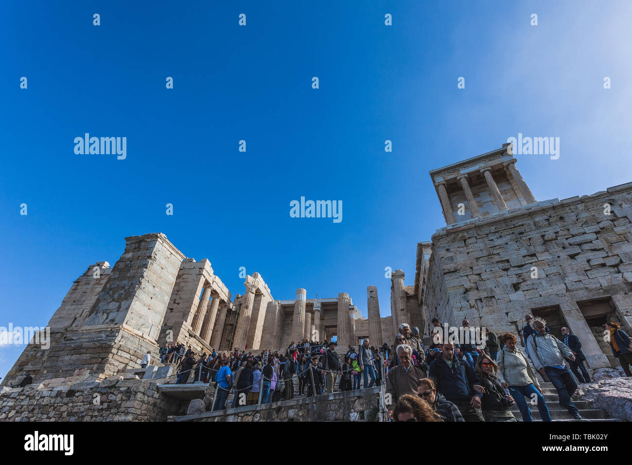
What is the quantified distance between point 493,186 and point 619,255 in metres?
8.55

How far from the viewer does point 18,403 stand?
1024 centimetres

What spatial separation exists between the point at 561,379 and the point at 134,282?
576 inches

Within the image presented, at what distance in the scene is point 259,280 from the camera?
104ft

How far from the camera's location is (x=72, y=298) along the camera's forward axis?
83.6 ft

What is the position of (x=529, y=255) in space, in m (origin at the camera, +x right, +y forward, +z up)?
(8.38, 12.47, -0.89)

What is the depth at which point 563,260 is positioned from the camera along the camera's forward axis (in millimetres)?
11828

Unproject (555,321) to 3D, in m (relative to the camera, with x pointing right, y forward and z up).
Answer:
(8.52, 11.31, -3.16)

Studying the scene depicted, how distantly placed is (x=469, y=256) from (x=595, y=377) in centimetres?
574

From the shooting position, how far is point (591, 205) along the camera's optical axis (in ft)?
41.8

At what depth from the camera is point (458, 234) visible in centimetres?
1451

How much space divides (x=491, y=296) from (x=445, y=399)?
27.2 ft

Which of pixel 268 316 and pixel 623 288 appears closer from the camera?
pixel 623 288

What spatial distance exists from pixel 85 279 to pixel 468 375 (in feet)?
100.0

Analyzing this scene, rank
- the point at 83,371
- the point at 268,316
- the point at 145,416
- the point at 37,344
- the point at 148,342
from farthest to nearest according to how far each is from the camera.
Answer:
the point at 268,316, the point at 37,344, the point at 148,342, the point at 83,371, the point at 145,416

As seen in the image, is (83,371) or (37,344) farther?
(37,344)

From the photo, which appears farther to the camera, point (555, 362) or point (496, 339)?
point (496, 339)

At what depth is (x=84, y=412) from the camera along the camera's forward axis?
965 cm

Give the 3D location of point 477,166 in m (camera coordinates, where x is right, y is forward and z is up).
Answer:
(10.48, 20.67, 4.28)

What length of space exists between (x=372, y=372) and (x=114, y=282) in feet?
38.7

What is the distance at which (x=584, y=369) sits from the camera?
23.9 feet

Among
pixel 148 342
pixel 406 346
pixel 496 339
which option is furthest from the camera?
pixel 148 342

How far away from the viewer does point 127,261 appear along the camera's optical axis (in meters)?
14.7
